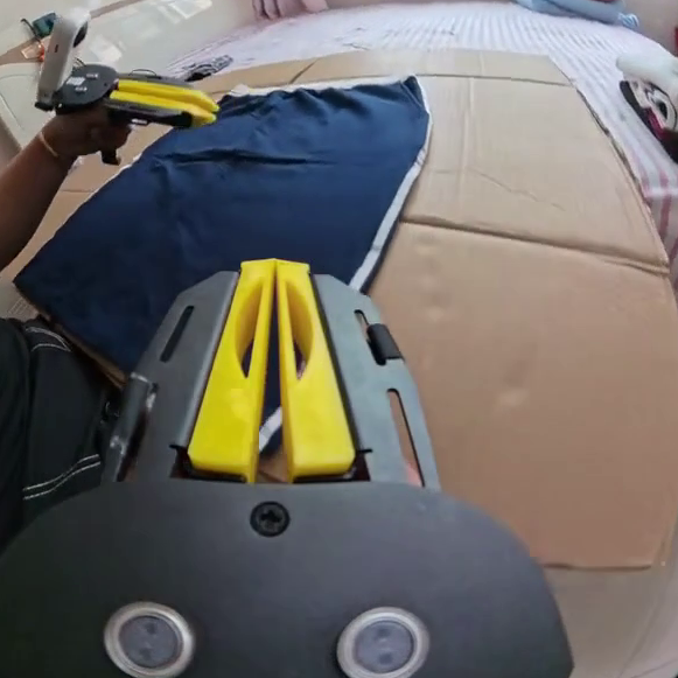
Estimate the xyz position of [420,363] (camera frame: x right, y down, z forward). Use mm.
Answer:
(79, 25, 322)

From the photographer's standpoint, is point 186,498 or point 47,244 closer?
point 186,498

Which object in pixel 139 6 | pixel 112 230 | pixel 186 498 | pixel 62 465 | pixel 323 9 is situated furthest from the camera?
pixel 323 9

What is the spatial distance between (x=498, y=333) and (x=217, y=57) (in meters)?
1.928

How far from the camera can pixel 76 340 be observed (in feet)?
1.293

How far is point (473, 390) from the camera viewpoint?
0.302 m

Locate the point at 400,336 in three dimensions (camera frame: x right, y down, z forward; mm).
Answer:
(61, -1, 326)

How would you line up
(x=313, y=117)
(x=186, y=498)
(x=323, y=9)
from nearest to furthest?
1. (x=186, y=498)
2. (x=313, y=117)
3. (x=323, y=9)

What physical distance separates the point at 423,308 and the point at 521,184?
0.275 m

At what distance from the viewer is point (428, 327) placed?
33.9 centimetres

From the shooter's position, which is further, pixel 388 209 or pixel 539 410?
pixel 388 209

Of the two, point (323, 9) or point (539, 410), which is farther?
point (323, 9)

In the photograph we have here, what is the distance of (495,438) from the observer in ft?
0.915

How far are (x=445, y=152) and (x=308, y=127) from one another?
0.304m

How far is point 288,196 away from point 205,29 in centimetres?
266.9

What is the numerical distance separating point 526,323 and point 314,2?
3.343 m

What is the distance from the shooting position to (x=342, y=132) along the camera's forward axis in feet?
1.849

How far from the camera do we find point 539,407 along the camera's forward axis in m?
0.283

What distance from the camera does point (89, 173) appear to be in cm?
74.4

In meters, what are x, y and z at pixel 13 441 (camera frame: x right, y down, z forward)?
(-0.352, 0.145, 0.247)

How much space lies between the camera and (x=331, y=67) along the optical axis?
866 millimetres

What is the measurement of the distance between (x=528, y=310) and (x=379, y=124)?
0.462 meters

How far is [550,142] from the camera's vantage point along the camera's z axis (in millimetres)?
471
